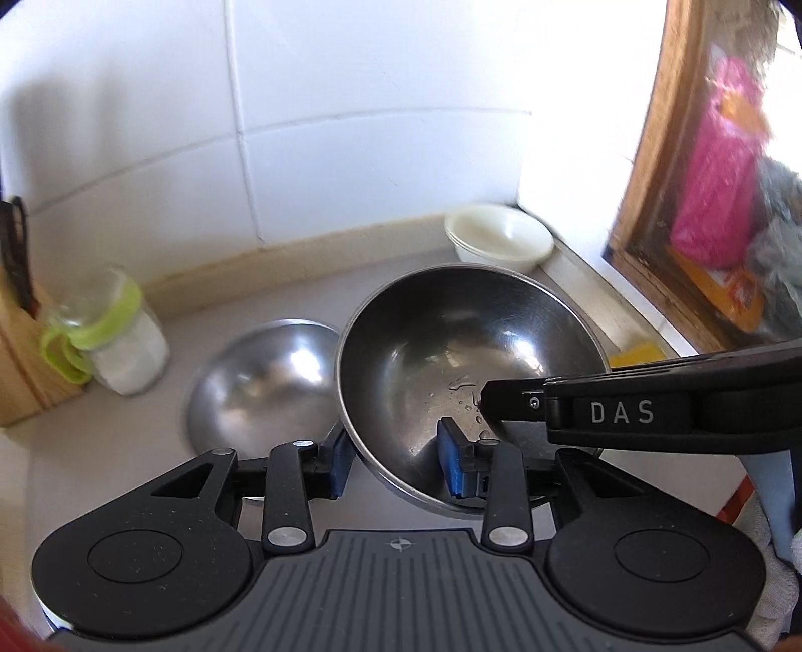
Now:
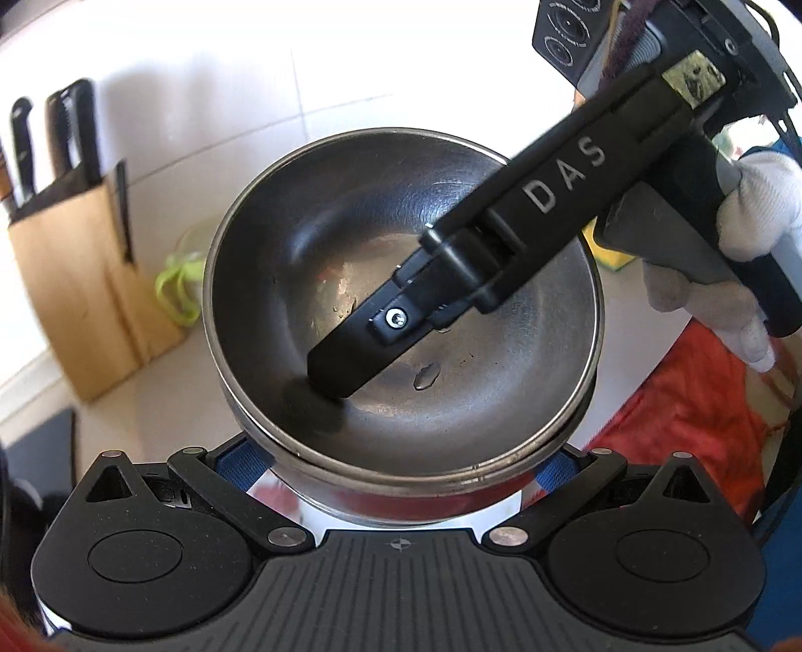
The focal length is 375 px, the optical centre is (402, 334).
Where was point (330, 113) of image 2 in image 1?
[280, 133]
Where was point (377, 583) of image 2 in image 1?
on the gripper
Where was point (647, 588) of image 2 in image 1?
on the gripper
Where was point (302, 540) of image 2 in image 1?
on the gripper
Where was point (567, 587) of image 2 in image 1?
on the gripper
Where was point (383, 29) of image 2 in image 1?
[373, 20]
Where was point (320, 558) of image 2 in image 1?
on the gripper
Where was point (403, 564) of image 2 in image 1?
on the gripper
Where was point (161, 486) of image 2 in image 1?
on the gripper
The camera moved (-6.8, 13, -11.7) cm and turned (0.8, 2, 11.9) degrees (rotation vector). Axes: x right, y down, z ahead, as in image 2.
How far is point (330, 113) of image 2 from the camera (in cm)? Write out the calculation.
Same point in image 1: (280, 133)
Lens distortion: too large to triangulate
Estimated depth ≈ 41.6 cm
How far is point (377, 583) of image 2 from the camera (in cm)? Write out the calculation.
Same point in image 1: it moves with the camera, so can't triangulate
Estimated depth ≈ 4.8 cm
